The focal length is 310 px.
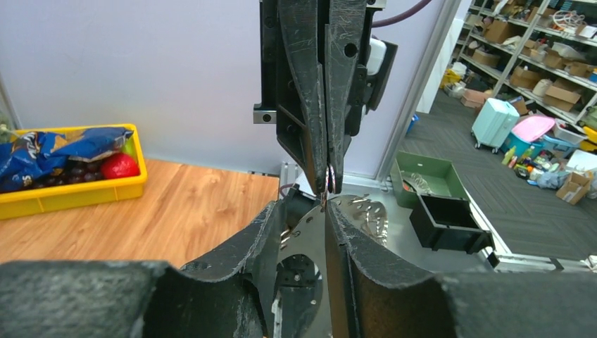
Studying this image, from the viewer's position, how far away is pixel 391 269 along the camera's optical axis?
72 millimetres

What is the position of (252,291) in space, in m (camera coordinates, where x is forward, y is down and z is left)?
(0.064, 0.025, 0.011)

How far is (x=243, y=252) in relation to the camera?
85 mm

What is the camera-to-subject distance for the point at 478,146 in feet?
11.149

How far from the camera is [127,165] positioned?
65.3 centimetres

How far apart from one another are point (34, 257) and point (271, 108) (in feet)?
1.842

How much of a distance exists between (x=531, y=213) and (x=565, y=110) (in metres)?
2.039

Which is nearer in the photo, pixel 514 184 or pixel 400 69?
pixel 400 69

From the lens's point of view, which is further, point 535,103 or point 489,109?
point 535,103

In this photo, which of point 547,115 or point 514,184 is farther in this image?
point 547,115

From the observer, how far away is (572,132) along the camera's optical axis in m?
3.239

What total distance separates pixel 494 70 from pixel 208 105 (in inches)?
200.93

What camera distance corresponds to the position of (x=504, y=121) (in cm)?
319.6

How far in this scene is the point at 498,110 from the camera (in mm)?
3212

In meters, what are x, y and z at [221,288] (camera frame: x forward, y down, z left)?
(0.042, 0.016, 0.011)

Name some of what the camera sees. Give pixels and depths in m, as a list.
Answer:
- yellow bin [70,193]: 0.583 m

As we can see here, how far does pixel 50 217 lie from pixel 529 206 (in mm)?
3121

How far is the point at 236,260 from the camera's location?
78 mm
